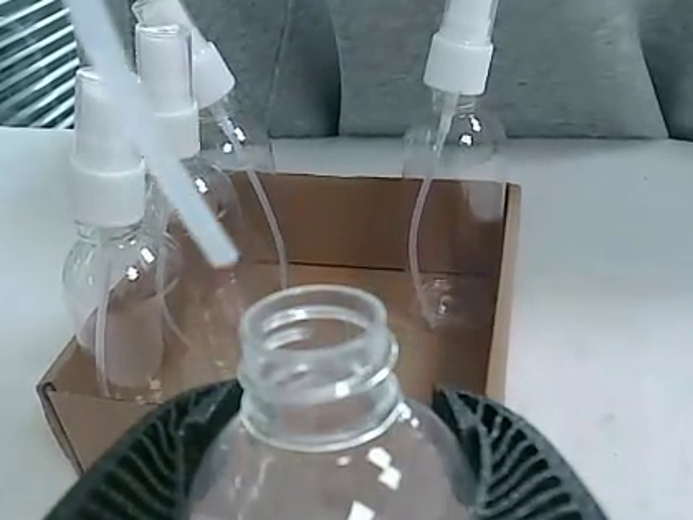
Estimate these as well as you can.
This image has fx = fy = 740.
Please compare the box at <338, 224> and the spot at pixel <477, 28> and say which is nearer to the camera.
The spot at pixel <477, 28>

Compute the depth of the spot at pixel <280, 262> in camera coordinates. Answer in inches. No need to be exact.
Approximately 14 in

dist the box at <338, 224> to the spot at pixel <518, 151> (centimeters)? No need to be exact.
Approximately 17 cm

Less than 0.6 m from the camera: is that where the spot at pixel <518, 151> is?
Yes

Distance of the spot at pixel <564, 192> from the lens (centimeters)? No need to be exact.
Approximately 43 cm

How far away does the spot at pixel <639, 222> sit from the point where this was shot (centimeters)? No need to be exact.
Approximately 40 cm

